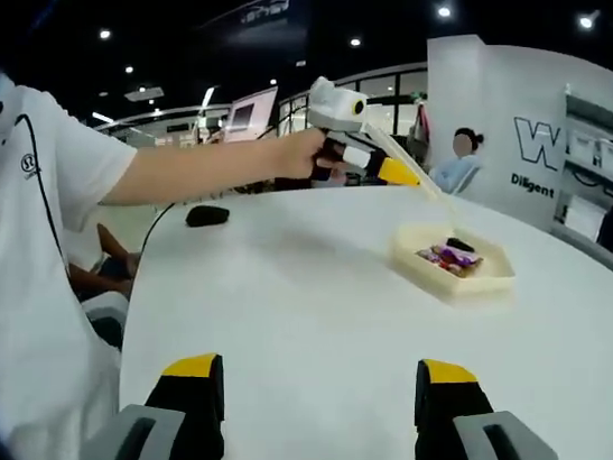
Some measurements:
Query: What distance is there between the container at pixel (471, 284) and the white table at pixel (302, 299)?
Result: approximately 20.3 cm
Query: Camera-to-point (231, 162) range?
Result: approximately 31.6 cm
Query: From the viewpoint of this shot, is the container at pixel (471, 284) under 50 cm away?
Result: yep
Query: From this vantage point, how far off is the white table at pixel (302, 299)?
Result: approximately 24.5 cm
